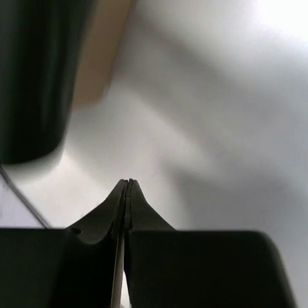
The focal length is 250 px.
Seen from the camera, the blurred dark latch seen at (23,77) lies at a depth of 50 mm.
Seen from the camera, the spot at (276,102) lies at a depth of 158 mm.
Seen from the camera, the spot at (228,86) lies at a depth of 169 mm.
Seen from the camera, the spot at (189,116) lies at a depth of 188 mm.
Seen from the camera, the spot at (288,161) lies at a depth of 165 mm.
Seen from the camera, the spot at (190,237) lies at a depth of 34 mm.
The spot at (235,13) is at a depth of 154 mm.
